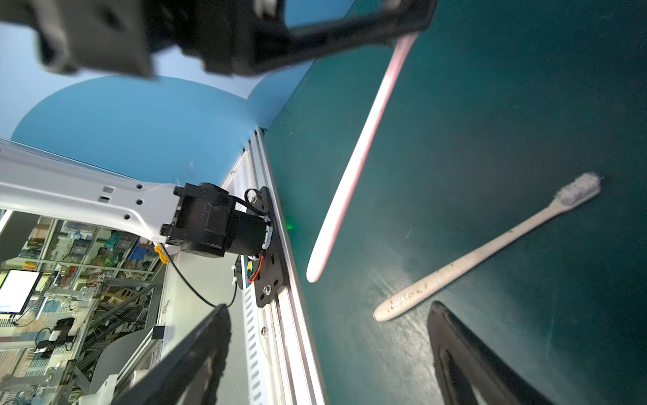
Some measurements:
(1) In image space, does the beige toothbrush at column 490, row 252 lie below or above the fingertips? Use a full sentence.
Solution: The beige toothbrush at column 490, row 252 appears above the fingertips in the 2D image.
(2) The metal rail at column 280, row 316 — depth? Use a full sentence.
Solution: The distance between the lens and the metal rail at column 280, row 316 is 12.4 inches.
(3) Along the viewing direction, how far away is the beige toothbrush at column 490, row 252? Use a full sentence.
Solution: The image puts the beige toothbrush at column 490, row 252 at a depth of 6.8 inches.
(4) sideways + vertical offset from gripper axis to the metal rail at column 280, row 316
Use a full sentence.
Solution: To line the gripper up with the metal rail at column 280, row 316 in its own frame, it should move 2.5 inches to the left and 7.8 inches down.
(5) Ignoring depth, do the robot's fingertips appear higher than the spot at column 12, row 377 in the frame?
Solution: Yes.
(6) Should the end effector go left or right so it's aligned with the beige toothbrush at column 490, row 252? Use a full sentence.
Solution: The side of the gripper that the beige toothbrush at column 490, row 252 is on is the right.
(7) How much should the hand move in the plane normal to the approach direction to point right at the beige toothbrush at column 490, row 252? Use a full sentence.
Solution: Aligning the claw with the beige toothbrush at column 490, row 252 in gripper coordinates takes 4.9 inches to the right and 1.1 inches down.
